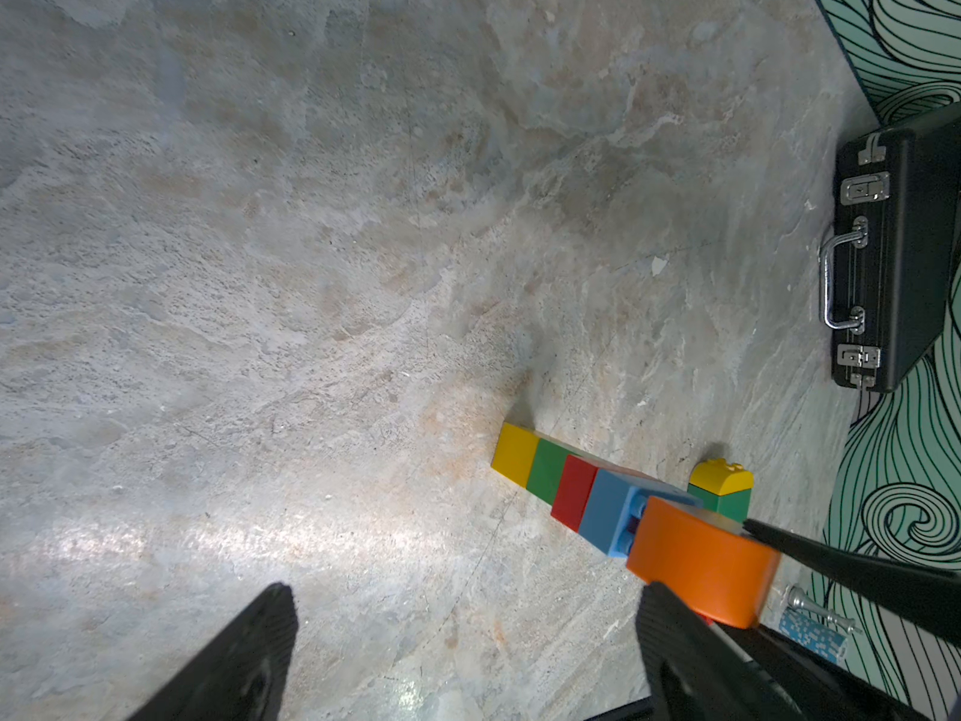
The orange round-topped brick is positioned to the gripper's right.
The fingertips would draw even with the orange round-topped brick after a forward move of 0.049 m.
